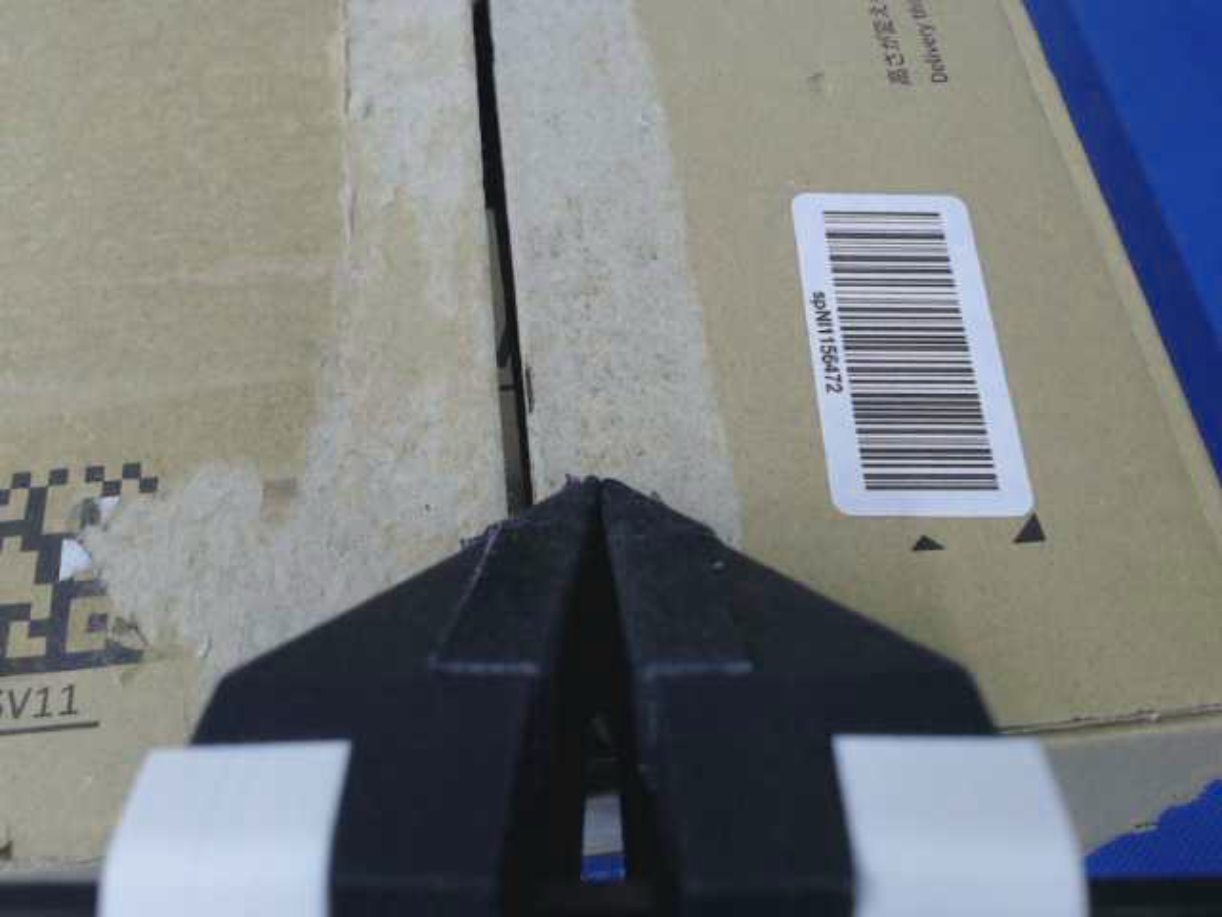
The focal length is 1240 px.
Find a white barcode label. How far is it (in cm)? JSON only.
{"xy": [919, 421], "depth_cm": 16.9}
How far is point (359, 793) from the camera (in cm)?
8.0
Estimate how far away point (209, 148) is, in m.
0.187
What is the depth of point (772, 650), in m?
0.101
